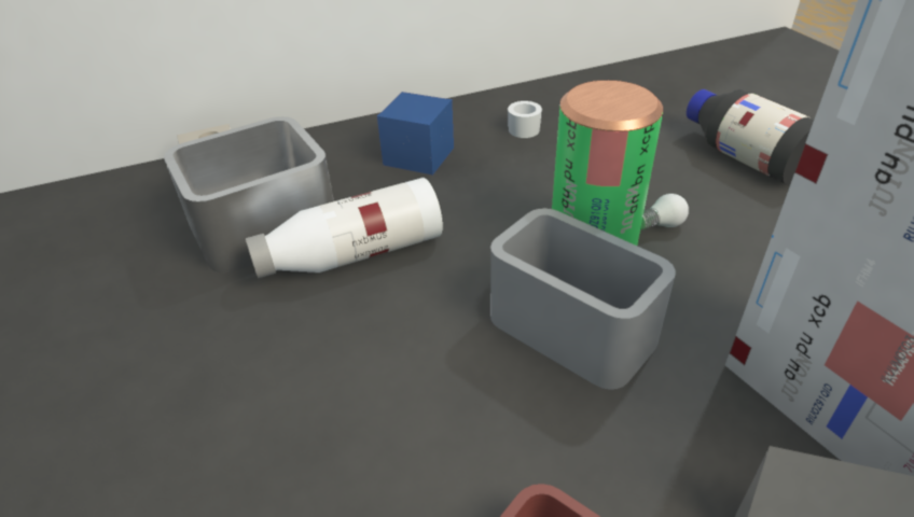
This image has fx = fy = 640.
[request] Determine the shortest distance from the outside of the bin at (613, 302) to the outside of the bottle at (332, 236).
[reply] Around 2.8 in.
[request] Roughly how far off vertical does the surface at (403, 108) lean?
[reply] Around 90 deg.
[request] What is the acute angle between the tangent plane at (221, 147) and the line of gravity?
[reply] Around 0 deg.
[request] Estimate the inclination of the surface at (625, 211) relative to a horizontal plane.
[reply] Around 90 deg.
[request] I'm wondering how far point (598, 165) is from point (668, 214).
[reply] Around 4.3 in.
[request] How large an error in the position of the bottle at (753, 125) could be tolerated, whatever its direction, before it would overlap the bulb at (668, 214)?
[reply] Around 3.6 in.
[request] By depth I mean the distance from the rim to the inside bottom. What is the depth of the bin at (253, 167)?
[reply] Around 2.3 in.
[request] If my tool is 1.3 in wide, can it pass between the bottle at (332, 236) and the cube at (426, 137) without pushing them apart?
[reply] Yes.
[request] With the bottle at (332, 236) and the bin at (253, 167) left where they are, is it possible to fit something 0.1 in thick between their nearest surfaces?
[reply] Yes.
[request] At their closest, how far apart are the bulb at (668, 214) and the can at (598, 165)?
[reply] Around 0.2 in.
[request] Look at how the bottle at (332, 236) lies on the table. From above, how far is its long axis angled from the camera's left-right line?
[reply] Around 24 deg.
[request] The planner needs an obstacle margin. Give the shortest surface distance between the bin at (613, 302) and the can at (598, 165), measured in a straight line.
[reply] Around 0.8 in.
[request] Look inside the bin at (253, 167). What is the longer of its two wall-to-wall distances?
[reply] Around 3.7 in.
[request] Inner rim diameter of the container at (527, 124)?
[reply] Around 0.9 in.
